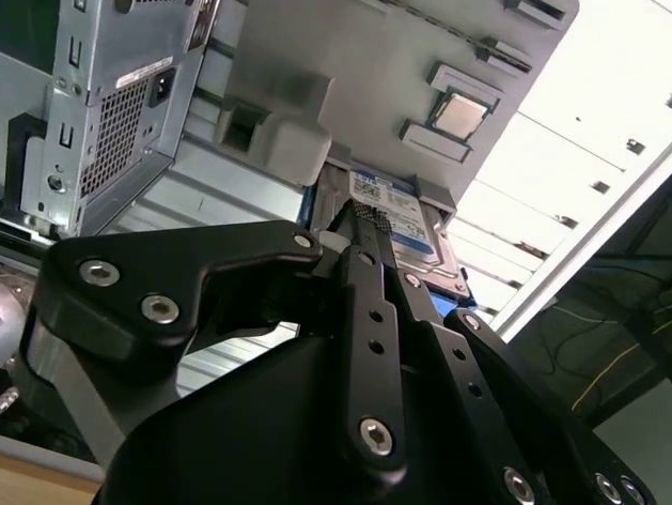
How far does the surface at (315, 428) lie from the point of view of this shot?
7 cm

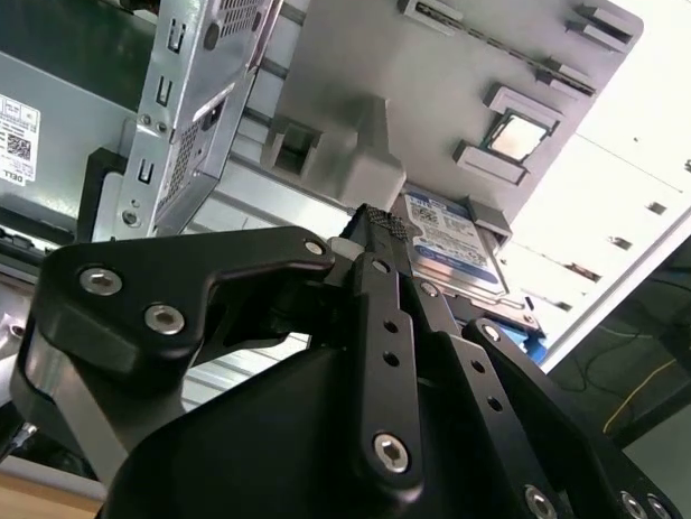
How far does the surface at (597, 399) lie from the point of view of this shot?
166 cm

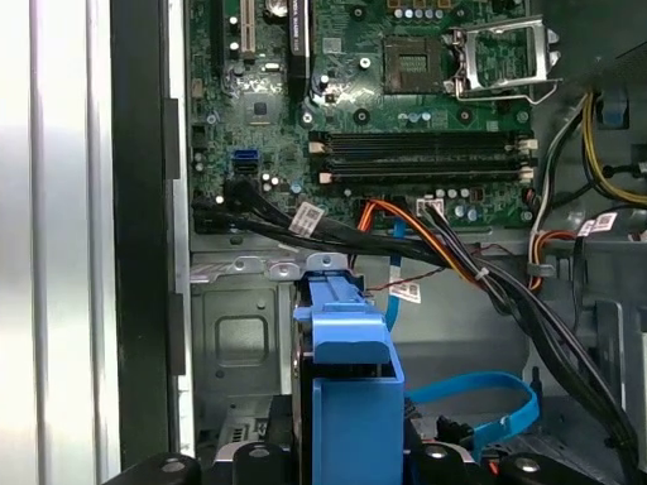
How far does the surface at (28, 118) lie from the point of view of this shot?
35 cm

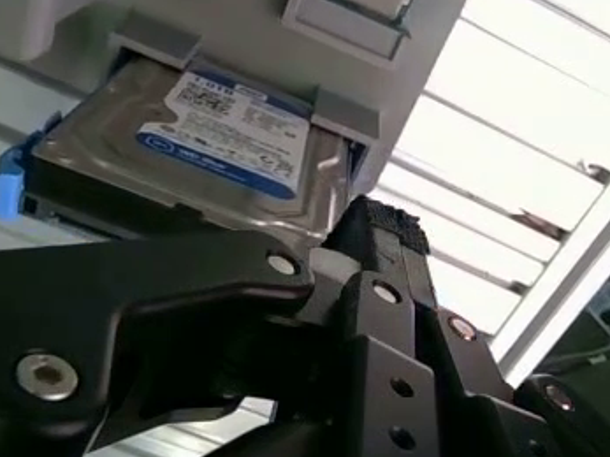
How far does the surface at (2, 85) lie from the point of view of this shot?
37 cm

